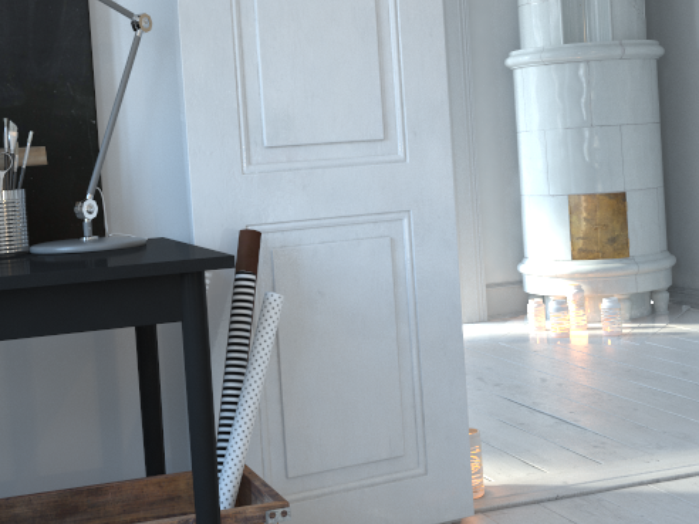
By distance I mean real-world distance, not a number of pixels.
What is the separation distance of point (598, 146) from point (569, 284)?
26.5 inches

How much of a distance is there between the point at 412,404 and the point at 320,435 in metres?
0.25

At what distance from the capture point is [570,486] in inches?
130

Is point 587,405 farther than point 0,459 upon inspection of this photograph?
Yes

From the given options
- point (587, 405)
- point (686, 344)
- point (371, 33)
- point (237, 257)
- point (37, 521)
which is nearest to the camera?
point (37, 521)

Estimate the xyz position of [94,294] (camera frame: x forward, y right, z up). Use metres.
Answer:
(2.10, -0.42, -0.05)

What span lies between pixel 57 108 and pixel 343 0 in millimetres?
683

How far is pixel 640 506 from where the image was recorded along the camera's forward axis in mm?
3136

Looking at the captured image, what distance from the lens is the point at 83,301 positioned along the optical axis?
2094 mm

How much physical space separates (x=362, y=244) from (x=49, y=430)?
2.67ft

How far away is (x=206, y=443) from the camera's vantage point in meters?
2.16

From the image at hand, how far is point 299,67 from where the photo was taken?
110 inches

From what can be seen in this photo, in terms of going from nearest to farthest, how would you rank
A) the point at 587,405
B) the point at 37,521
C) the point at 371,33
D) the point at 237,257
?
the point at 37,521 < the point at 237,257 < the point at 371,33 < the point at 587,405

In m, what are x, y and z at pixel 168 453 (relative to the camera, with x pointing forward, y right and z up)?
(2.90, -0.41, -0.44)

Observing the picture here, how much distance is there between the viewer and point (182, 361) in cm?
289

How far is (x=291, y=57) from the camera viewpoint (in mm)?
2786

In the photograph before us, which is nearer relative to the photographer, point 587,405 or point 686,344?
point 587,405

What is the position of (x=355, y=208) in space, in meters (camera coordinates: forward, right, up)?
(2.88, 0.01, 0.12)

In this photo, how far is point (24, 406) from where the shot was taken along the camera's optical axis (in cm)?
278

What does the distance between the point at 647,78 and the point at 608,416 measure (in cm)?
243

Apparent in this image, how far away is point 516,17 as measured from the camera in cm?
643

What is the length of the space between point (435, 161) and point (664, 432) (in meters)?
1.39

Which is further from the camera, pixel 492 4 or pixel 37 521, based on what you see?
pixel 492 4
